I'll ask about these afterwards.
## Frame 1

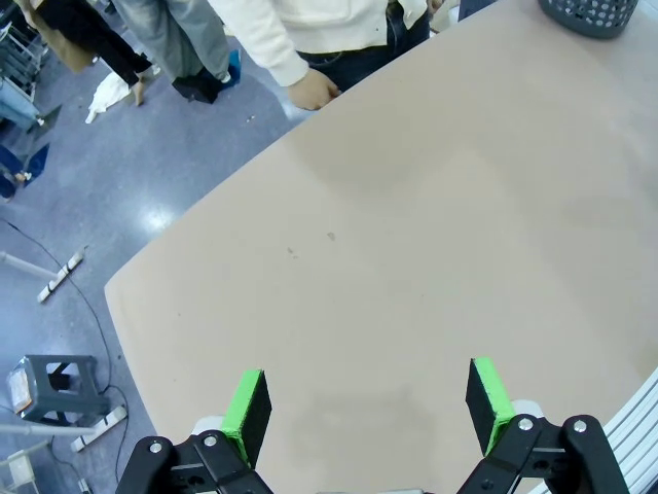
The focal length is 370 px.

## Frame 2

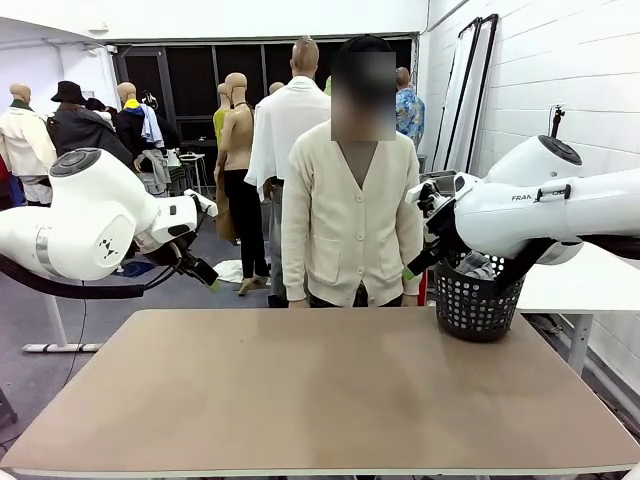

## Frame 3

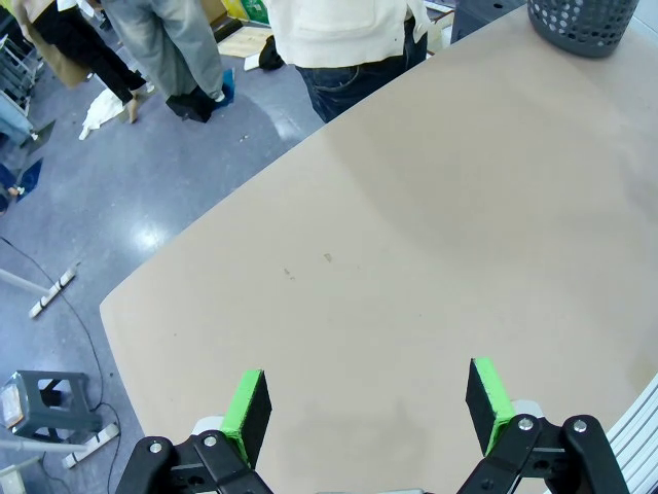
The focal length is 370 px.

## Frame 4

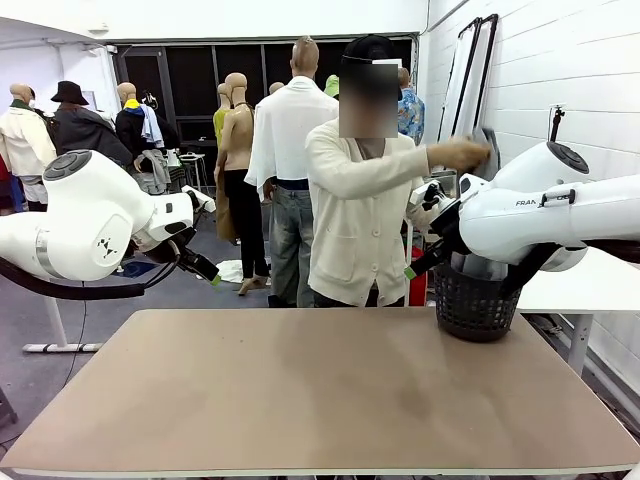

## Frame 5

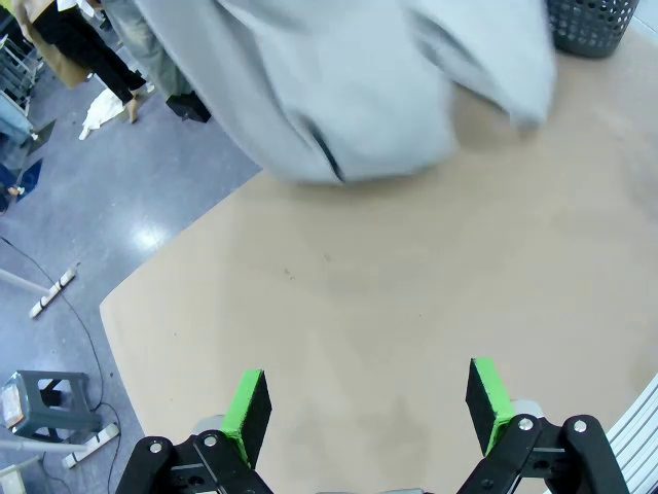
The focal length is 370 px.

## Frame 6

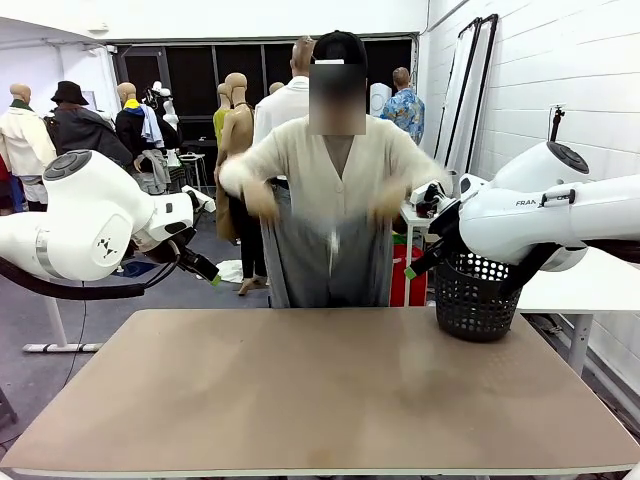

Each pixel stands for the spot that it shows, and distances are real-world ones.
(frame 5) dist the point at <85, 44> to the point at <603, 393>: 2.46 m
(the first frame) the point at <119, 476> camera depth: 1.33 m
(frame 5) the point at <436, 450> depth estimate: 0.36 m
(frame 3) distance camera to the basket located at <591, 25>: 0.41 m
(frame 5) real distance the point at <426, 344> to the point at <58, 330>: 2.04 m
